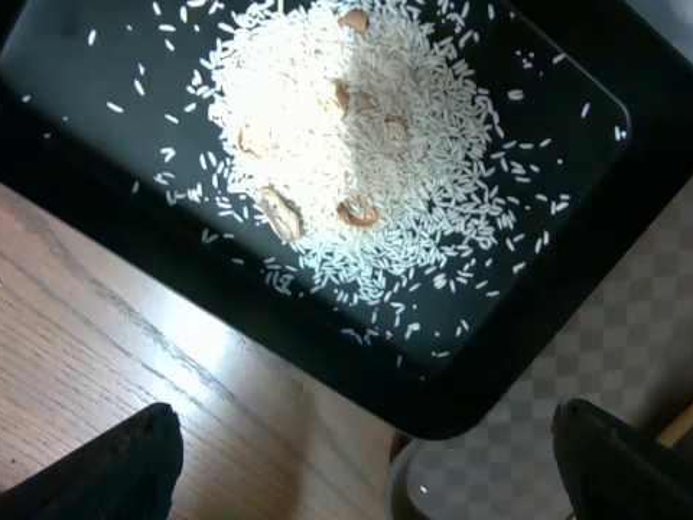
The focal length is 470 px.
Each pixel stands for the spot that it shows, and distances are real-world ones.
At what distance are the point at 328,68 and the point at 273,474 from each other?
8.39 inches

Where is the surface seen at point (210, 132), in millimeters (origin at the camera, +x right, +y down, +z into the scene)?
(-61, -57, 211)

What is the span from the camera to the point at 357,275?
0.750 ft

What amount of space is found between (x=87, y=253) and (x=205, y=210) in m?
0.06

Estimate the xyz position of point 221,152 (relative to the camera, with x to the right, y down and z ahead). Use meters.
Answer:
(-0.056, -0.048, 0.213)

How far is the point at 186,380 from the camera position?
24.6 cm

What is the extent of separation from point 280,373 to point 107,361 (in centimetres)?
8.8

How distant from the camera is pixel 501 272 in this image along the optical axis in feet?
0.75

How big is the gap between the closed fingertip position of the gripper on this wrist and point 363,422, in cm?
16.8

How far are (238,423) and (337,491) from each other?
0.07 m

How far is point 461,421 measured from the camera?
0.693ft

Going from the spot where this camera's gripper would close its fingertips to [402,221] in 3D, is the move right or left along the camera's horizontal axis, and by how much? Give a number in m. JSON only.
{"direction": "right", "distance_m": 0.023}

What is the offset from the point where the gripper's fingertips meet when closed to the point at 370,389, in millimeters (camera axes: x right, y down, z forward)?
(8, 26, 124)

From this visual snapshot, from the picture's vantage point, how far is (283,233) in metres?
0.22

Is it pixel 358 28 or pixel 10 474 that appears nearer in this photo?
pixel 358 28

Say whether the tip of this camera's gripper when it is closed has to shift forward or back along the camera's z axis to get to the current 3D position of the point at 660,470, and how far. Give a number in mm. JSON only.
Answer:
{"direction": "back", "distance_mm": 35}

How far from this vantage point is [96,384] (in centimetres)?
24.7

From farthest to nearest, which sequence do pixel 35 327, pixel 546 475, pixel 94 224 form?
pixel 546 475
pixel 35 327
pixel 94 224

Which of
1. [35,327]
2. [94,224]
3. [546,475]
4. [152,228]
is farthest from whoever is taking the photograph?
[546,475]

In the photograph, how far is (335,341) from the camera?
233 millimetres

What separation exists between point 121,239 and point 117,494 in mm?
142

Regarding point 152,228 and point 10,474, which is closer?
point 152,228

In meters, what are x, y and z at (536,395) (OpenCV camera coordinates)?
(0.102, 0.072, 0.246)

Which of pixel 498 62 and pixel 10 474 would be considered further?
pixel 10 474

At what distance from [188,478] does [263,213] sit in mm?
157

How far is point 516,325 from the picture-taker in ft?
0.73

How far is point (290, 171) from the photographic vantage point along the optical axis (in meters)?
0.21
